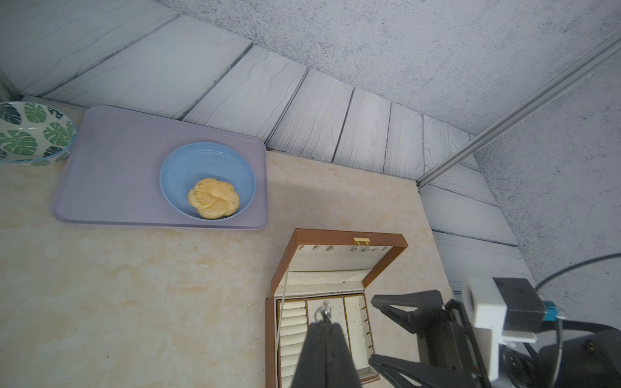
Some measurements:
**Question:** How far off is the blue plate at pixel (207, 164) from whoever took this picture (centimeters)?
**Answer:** 52.9

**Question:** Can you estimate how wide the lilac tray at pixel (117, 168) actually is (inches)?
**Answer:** 9.9

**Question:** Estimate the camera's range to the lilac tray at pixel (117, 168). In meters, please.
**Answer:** 0.442

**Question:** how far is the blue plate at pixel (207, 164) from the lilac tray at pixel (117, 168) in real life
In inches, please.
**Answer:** 6.6

